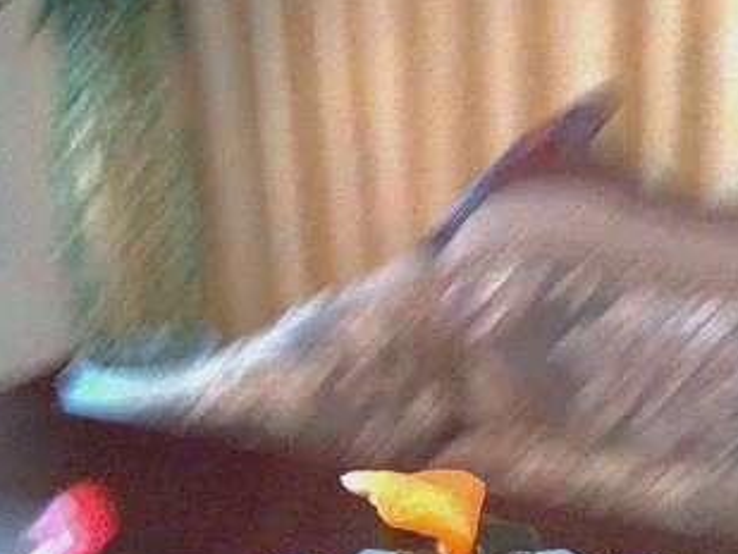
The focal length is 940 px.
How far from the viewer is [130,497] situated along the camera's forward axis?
53.4 cm

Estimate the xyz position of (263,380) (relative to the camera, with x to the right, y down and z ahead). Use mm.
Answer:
(-151, 151, 1357)

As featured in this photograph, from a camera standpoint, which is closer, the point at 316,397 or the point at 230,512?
the point at 230,512

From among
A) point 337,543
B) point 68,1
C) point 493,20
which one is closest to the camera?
point 337,543

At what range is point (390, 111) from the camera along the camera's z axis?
2.466m

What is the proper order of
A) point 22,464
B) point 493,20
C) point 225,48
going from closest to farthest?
point 22,464
point 493,20
point 225,48

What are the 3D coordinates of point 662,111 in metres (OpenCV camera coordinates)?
(0.661, -0.373, 2.099)

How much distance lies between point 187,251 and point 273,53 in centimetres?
66.4

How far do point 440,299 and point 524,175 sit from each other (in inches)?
12.29

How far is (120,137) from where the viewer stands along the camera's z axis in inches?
81.07

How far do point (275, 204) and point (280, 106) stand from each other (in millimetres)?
280

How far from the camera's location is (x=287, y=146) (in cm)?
263.0

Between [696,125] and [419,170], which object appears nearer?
[696,125]

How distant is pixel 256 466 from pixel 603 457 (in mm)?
966

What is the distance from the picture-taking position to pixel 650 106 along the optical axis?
6.924ft

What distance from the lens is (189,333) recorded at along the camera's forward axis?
2.211 metres

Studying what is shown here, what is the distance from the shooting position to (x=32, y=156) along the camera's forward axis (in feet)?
9.356

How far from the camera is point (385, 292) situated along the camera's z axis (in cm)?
164.5

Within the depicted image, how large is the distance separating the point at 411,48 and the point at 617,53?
1.746 feet

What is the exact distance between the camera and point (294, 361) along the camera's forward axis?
1.394 meters

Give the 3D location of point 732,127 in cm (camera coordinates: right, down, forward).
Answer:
(79.2, -32.5, 202.7)

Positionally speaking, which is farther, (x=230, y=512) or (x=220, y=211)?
(x=220, y=211)

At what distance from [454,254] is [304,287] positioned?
1.021 metres
